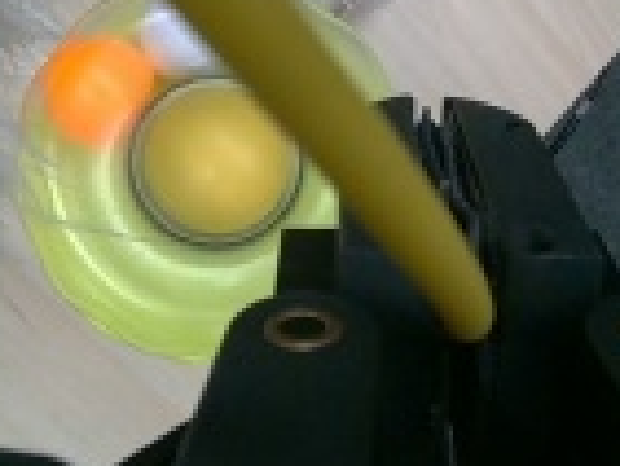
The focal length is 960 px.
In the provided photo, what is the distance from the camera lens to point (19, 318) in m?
0.472

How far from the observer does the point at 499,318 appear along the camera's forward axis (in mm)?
80

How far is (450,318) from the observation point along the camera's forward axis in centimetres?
7.8

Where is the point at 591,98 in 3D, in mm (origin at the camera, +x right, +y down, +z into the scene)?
(383, -182, 1277)

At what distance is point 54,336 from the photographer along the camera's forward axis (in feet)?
1.567

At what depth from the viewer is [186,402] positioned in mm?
502

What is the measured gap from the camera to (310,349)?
73 mm

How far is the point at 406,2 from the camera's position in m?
0.505

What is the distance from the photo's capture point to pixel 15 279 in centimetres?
46.9

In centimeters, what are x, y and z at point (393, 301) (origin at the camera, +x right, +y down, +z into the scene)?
(0.7, 0.6, 8.3)

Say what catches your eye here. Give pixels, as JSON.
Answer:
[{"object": "orange ball", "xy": [94, 90]}]
